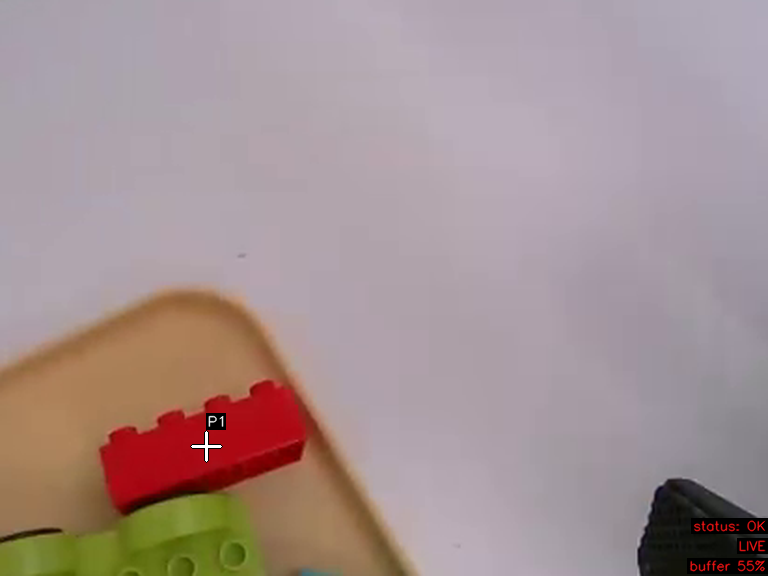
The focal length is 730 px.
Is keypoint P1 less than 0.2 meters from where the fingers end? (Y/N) Y.
